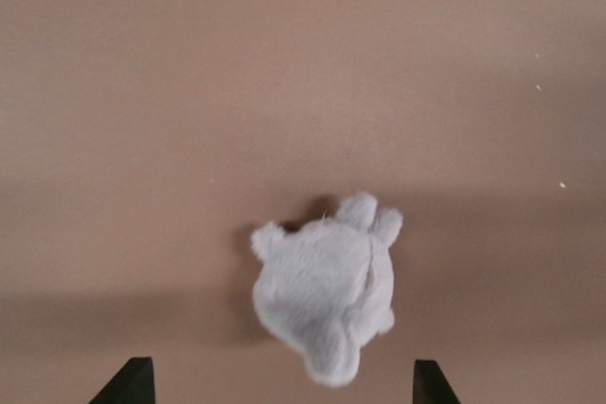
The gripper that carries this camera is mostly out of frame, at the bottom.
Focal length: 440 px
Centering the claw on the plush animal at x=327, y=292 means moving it 1.9 centimeters to the right and 1.2 centimeters up.
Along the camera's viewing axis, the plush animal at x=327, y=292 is 25.2 centimeters out.
